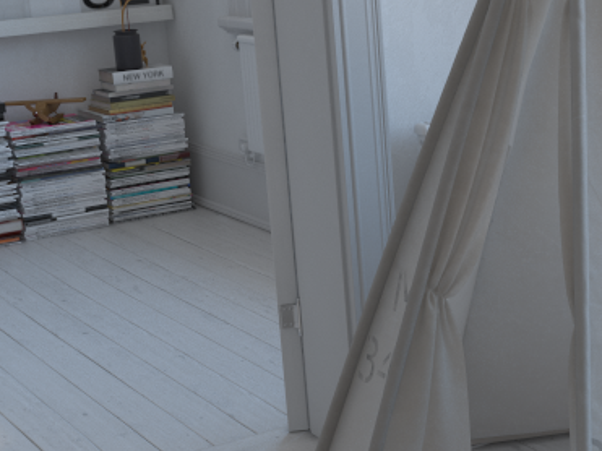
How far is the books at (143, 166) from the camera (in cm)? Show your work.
Opposite edges: (106, 169), (189, 162)
True size ≈ 31.3 cm
Size in the image = √((189 - 106)² + (169 - 162)²) = 83 px
Focal length ≈ 1440 px
Depth = focal length · true size / size in the image = 1440 · 31.3 / 83 = 543.0 cm
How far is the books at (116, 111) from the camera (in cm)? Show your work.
Opposite edges: (88, 111), (173, 103)
True size ≈ 32.0 cm
Size in the image = √((173 - 88)² + (111 - 103)²) = 85 px
Depth = focal length · true size / size in the image = 1440 · 32.0 / 85 = 542.1 cm
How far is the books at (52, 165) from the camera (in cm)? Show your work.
Opposite edges: (14, 170), (99, 161)
True size ≈ 31.0 cm
Size in the image = √((99 - 14)² + (170 - 161)²) = 85 px
Depth = focal length · true size / size in the image = 1440 · 31.0 / 85 = 525.2 cm
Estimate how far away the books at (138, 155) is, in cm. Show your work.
Opposite edges: (102, 158), (189, 152)
True size ≈ 32.6 cm
Size in the image = √((189 - 102)² + (158 - 152)²) = 87 px
Depth = focal length · true size / size in the image = 1440 · 32.6 / 87 = 539.6 cm
